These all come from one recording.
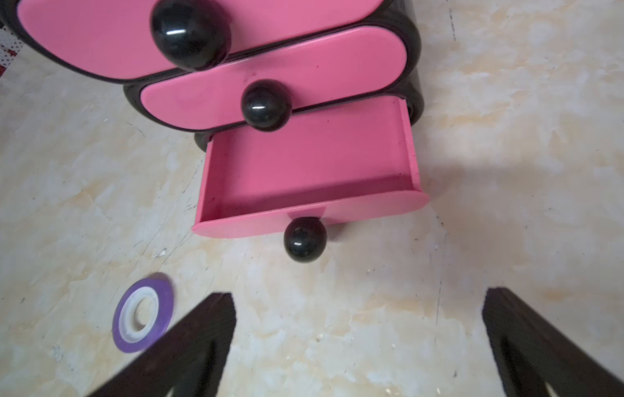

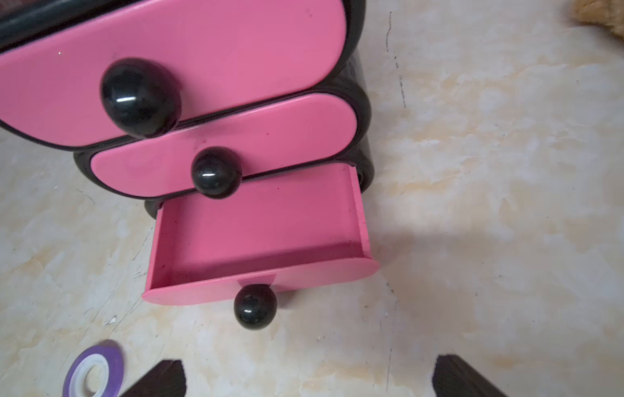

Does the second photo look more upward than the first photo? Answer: Yes.
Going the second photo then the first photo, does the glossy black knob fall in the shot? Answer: No.
